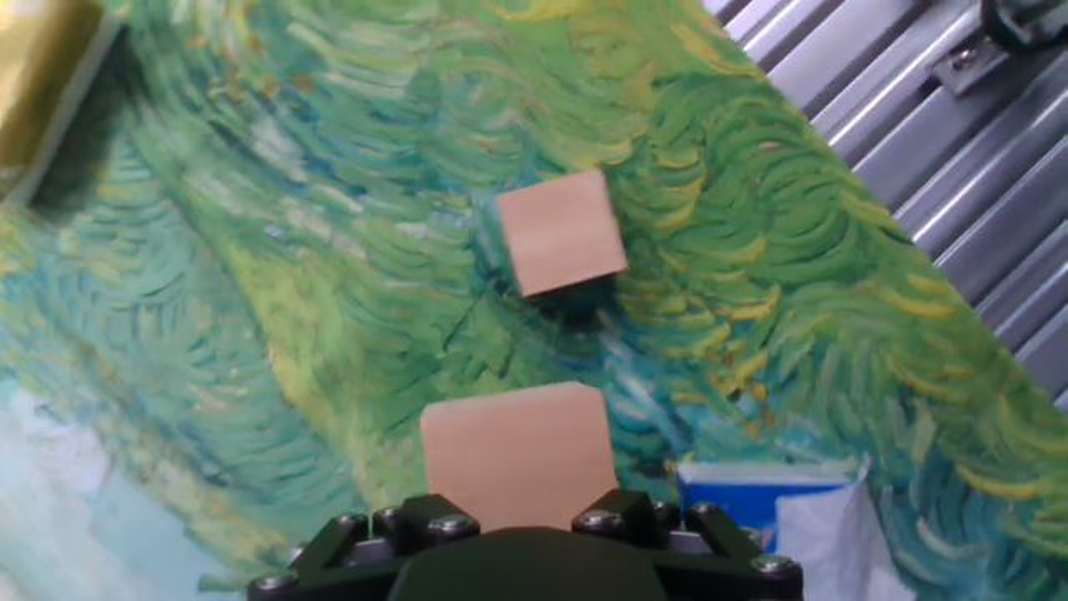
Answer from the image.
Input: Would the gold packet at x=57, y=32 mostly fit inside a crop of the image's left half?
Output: yes
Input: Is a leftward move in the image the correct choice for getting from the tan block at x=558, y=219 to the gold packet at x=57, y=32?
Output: yes
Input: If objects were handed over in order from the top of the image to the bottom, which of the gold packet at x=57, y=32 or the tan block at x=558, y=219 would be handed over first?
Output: the gold packet
